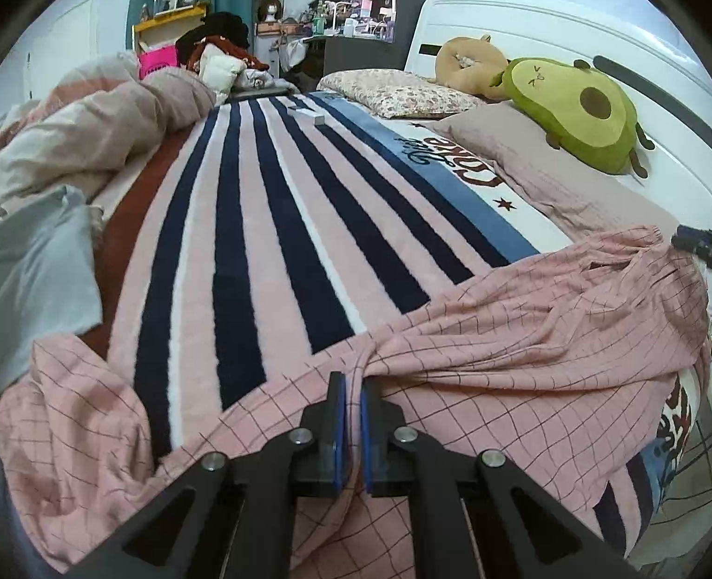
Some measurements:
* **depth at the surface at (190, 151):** 46.9 centimeters
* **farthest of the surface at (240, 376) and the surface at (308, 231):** The surface at (308, 231)
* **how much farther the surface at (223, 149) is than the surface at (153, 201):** 14.3 centimeters
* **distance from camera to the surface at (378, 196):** 35.2 centimeters
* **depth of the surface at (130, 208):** 31.0 centimeters
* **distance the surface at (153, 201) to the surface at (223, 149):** 20.7 centimeters
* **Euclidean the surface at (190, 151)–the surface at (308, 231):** 41.7 centimeters
